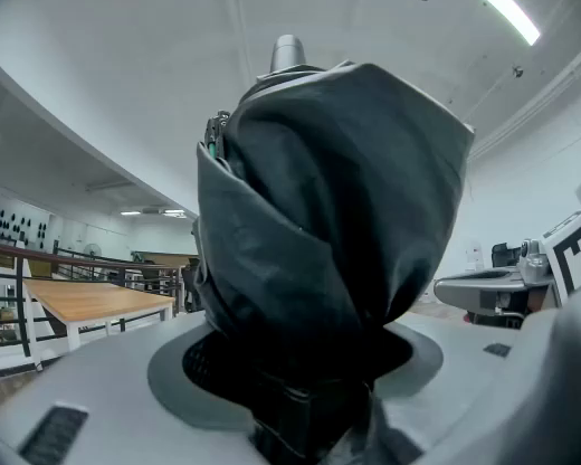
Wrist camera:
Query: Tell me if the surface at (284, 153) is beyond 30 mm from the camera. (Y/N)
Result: Y.
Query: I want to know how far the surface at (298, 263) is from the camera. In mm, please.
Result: 65
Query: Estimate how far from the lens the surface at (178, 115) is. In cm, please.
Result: 246.4
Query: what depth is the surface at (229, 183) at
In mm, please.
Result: 61
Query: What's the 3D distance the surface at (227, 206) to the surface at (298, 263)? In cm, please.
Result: 3.6
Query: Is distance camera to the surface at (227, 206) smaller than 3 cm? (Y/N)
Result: N.
